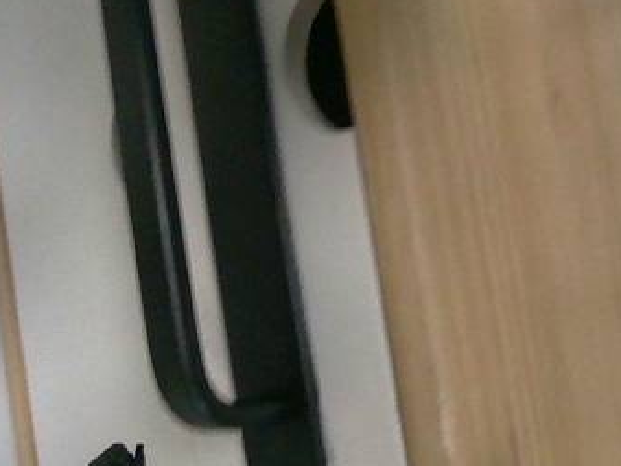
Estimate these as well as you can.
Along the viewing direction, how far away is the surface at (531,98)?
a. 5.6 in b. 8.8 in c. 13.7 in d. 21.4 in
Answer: b
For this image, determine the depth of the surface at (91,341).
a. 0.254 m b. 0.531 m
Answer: a
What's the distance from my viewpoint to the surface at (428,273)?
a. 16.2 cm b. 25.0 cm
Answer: a
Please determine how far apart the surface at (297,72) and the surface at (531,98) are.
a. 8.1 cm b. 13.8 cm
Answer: a
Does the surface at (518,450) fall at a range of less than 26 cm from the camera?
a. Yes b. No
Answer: a
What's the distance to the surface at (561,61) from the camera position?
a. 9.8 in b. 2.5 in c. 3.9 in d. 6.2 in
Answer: a
